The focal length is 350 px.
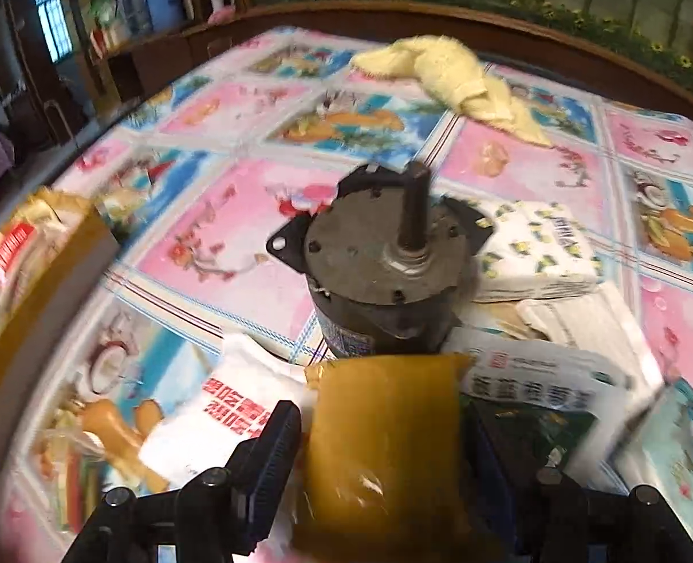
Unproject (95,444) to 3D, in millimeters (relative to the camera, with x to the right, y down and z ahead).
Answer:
(-130, 77, 132)

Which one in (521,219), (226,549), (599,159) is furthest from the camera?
(599,159)

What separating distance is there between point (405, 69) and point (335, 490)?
38.5cm

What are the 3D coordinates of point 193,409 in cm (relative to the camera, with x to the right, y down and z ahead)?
(-6.5, 5.2, 13.2)

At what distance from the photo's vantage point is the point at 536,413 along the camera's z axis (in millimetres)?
111

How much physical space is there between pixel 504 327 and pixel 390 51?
1.113ft

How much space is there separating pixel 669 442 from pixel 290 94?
1.344 ft

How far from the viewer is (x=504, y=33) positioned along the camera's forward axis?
0.80 meters

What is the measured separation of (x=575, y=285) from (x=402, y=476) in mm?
130

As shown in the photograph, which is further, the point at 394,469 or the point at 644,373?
the point at 644,373

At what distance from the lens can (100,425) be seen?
140 mm

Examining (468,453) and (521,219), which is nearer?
(468,453)

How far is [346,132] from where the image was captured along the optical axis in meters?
0.28

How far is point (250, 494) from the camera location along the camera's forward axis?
70 mm

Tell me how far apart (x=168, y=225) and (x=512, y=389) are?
0.23 metres

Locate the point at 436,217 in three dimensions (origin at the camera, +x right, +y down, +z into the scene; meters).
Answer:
(0.032, -0.023, 0.122)

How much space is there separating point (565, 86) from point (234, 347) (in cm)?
49.9

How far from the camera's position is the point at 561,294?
15.8 cm

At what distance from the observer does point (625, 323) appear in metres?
0.14

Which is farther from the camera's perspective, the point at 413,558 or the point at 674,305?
the point at 674,305

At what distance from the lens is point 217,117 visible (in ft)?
1.06

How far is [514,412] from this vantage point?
4.62 inches

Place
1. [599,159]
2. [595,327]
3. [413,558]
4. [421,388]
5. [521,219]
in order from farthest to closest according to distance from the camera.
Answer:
1. [599,159]
2. [521,219]
3. [595,327]
4. [421,388]
5. [413,558]
